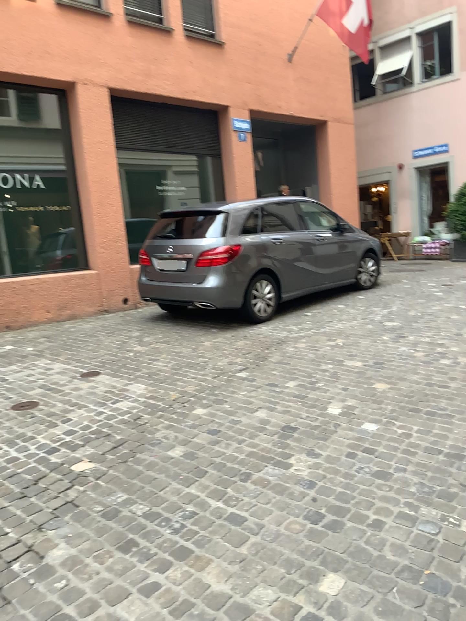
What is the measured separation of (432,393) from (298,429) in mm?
1121

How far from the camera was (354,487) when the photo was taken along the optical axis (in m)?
2.56

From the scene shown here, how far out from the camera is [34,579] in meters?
2.06

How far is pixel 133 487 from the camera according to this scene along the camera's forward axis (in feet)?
8.79

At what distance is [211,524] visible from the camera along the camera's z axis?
2350 millimetres

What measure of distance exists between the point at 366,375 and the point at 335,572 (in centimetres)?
230

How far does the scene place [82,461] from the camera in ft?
9.79

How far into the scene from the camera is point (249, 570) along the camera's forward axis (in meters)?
2.05

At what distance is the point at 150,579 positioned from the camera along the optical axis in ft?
6.66

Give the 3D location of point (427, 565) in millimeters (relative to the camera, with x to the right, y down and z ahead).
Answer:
(760, 1019, 2010)

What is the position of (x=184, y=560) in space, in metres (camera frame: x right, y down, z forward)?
(-0.20, 1.06, 2.12)

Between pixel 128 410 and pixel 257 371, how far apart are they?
123 centimetres

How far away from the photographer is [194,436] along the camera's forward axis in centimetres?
324

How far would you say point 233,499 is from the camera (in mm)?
2525

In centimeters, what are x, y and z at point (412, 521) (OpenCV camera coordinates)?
(80, 96, 227)

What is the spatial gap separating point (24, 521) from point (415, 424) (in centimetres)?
227
